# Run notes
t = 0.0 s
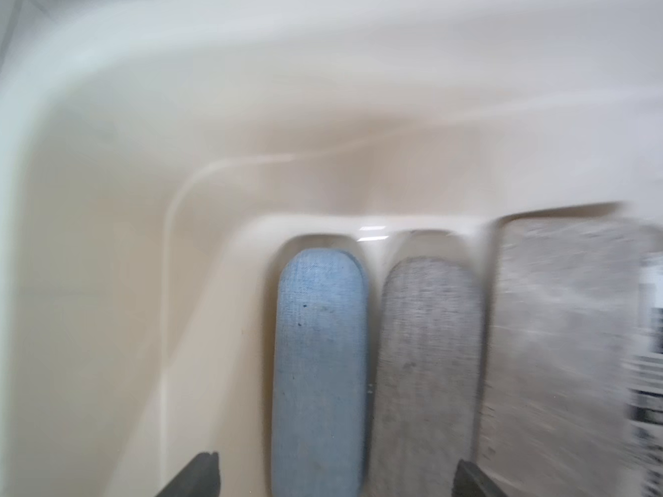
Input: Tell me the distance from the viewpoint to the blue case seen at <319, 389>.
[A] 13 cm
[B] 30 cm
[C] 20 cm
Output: C
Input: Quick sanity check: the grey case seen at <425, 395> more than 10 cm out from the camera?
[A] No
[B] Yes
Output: B
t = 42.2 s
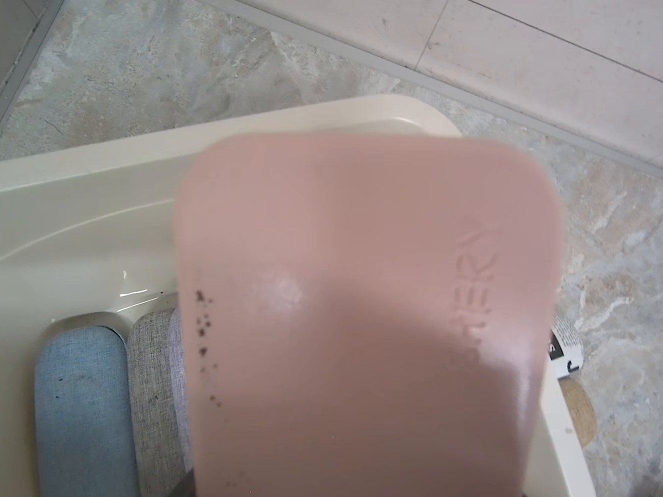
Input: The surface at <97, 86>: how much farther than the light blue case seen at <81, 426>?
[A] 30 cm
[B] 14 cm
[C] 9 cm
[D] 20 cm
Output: C
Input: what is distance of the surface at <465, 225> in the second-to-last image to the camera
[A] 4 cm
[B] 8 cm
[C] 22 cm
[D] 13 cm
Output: C
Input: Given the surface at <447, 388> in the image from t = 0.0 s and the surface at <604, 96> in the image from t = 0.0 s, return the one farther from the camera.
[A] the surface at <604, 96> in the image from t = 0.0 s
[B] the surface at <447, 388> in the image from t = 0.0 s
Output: B
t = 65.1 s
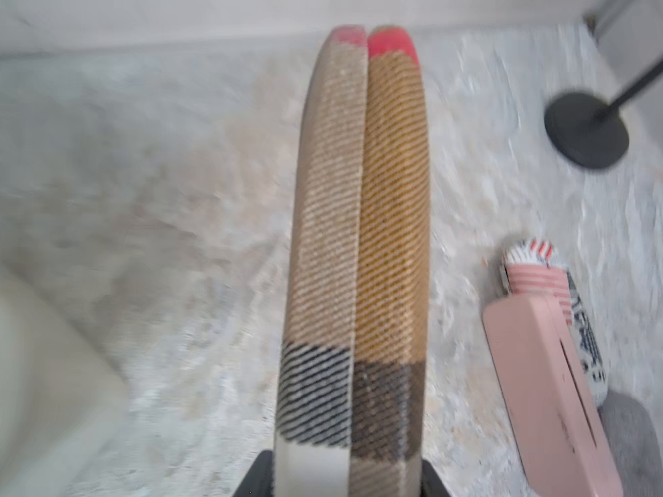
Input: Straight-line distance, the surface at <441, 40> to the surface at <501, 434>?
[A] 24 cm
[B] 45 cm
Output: B
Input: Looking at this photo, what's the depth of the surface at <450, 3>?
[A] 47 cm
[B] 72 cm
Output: A
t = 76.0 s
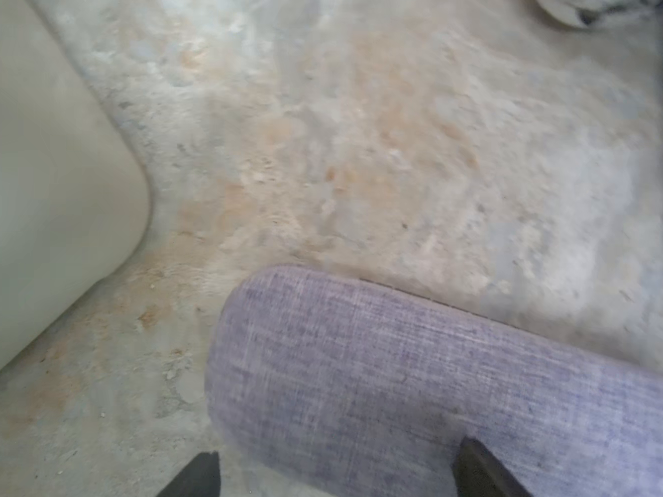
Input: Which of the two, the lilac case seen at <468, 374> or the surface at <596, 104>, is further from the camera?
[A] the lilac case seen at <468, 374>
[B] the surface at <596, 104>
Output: B
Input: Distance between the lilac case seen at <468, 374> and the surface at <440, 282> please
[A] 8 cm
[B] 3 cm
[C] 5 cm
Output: B
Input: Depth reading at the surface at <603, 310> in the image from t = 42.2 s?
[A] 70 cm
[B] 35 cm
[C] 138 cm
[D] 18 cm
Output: B
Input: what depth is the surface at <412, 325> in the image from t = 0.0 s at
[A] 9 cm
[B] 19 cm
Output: B
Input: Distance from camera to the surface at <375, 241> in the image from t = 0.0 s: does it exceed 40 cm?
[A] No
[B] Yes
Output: A
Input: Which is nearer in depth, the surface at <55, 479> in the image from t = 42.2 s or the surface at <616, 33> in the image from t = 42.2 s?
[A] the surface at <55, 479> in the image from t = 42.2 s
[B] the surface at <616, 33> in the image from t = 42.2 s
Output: A
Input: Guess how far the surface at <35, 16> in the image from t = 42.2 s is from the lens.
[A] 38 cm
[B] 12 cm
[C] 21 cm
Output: A
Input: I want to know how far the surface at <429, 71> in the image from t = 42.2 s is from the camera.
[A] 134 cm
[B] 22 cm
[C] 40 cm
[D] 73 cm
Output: C
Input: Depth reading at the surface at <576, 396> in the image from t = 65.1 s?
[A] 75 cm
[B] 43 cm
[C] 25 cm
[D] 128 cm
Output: C
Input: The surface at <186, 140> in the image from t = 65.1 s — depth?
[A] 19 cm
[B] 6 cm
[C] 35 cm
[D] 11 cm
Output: C
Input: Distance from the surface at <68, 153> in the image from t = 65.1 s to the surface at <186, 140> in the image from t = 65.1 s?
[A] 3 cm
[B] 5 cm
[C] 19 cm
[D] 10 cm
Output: D
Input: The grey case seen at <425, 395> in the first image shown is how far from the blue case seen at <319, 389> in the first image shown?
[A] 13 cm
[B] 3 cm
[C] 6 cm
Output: C
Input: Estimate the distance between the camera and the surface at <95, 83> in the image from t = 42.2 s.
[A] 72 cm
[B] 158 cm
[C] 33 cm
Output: C
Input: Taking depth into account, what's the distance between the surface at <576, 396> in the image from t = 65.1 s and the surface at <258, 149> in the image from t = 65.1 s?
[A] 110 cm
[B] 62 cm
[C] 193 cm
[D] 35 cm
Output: D
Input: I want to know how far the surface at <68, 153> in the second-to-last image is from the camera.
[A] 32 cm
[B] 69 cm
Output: A
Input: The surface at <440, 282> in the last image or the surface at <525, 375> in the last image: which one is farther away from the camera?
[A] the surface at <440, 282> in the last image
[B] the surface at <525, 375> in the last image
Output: A
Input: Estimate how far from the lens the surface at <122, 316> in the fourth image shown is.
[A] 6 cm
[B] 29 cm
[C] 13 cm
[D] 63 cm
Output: C
